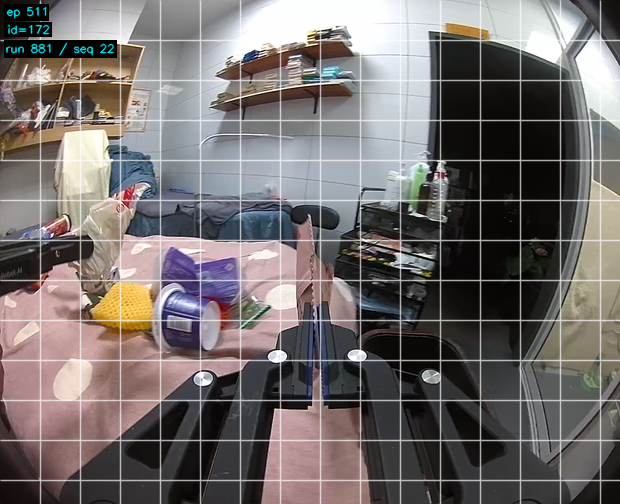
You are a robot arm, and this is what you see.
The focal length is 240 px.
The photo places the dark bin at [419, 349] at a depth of 41 cm.
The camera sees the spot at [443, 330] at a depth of 157 cm.
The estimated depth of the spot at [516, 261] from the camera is 144 cm.
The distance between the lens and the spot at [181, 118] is 215 cm.
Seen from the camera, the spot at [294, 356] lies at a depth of 8 cm.
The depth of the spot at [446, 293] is 219 cm.
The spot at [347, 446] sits 17 cm from the camera.
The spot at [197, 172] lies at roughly 212 cm from the camera.
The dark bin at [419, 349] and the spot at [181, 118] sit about 302 cm from each other.
